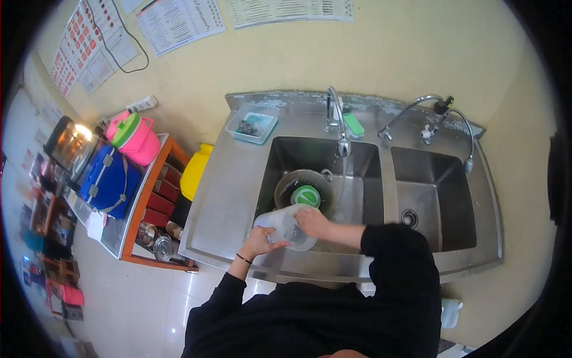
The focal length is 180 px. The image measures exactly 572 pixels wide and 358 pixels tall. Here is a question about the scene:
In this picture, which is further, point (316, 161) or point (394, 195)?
point (316, 161)

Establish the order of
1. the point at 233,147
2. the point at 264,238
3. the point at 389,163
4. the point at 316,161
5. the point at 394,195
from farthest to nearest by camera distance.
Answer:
the point at 316,161 > the point at 233,147 > the point at 389,163 > the point at 394,195 > the point at 264,238

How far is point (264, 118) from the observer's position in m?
0.846

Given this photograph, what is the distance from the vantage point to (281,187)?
0.921 meters

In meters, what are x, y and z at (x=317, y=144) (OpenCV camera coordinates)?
(0.173, -0.163, 0.877)

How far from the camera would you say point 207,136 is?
1.200 metres

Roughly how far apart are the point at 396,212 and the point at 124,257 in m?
1.286

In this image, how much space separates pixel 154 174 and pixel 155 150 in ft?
0.433

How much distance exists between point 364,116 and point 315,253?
64.8cm

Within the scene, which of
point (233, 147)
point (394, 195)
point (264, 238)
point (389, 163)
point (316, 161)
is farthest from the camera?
point (316, 161)

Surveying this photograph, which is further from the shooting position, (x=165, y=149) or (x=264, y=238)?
(x=165, y=149)

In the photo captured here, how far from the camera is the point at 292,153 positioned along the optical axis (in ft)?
3.041

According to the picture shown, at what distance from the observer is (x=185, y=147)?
1341 millimetres

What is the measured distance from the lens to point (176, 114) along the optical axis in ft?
3.232

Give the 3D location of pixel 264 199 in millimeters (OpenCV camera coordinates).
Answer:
(-84, 103, 862)

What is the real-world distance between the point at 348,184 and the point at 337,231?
0.546 meters

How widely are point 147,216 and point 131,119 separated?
0.889m

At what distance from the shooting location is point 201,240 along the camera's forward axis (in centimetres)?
59.4

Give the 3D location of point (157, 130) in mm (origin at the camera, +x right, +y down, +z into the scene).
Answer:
(-988, -371, 1186)

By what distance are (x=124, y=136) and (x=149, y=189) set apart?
1.072ft

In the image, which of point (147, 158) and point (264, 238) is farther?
point (147, 158)

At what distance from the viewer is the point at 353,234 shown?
423 millimetres

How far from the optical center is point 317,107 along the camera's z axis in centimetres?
78.3
